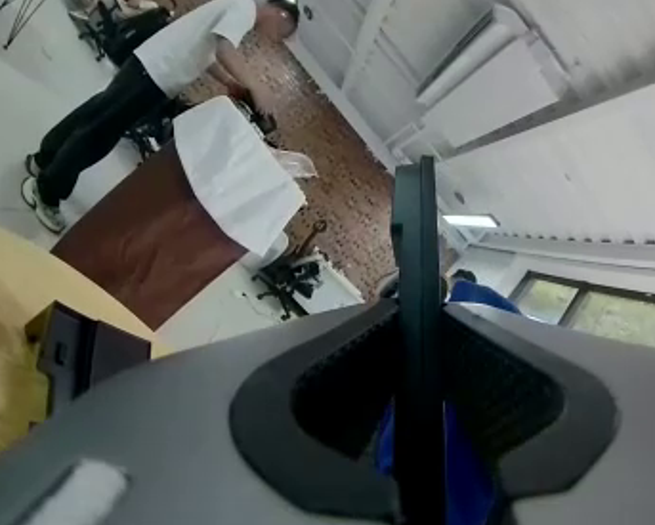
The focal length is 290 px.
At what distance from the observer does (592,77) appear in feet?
3.481

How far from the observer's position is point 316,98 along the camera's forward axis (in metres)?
4.090

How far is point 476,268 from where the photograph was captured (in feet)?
13.376

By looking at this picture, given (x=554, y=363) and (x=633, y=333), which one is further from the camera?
(x=633, y=333)

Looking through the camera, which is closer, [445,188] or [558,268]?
[558,268]

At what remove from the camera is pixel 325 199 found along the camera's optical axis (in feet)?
14.144

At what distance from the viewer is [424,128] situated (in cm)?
291.6

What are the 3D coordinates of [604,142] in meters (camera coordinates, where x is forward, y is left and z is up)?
(1.351, -2.012, 0.755)

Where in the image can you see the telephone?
(415, 319)

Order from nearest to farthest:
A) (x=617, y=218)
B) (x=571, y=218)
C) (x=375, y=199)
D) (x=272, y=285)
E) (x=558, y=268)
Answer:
(x=617, y=218) < (x=571, y=218) < (x=558, y=268) < (x=272, y=285) < (x=375, y=199)

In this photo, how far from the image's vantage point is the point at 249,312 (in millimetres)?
3313

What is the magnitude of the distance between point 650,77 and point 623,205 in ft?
4.222

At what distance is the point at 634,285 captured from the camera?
1.835 metres

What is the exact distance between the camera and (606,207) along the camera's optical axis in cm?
178.6

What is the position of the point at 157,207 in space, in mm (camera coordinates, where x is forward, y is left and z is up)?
(814, 490, 129)

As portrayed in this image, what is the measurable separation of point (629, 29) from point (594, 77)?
42.9 centimetres

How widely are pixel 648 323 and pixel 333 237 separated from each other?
13.134 feet

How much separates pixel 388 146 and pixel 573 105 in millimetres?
3123

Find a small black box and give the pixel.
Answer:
(88, 346)
